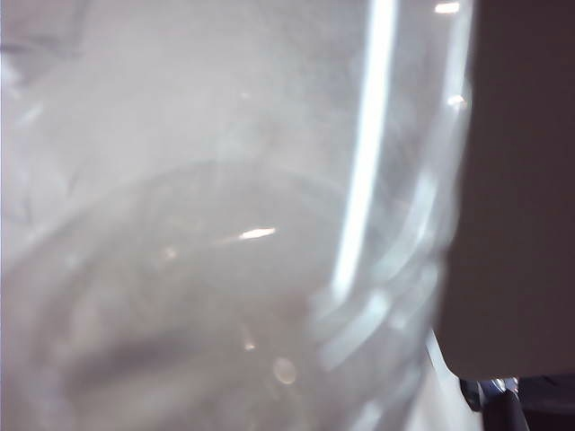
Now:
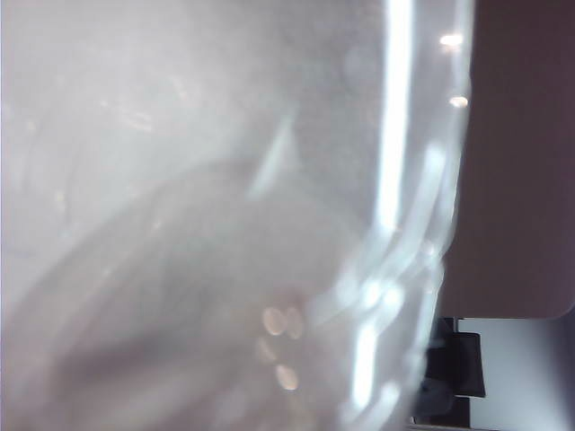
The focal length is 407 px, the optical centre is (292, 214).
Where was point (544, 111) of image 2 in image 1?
out of view
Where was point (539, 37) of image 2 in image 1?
out of view
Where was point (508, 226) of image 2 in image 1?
out of view
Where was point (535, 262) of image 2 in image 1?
out of view
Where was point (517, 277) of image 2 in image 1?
out of view
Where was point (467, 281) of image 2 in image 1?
out of view
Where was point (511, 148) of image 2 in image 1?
out of view
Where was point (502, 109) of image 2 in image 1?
out of view
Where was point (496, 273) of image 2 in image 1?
out of view
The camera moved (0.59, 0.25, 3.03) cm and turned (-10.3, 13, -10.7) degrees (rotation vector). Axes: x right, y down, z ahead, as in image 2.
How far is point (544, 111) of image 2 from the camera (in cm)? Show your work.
Same point in image 1: out of view, so can't triangulate
Depth by eye ≈ 43.3 cm
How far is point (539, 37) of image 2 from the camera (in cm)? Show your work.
Same point in image 1: out of view, so can't triangulate
Depth by eye ≈ 40.8 cm
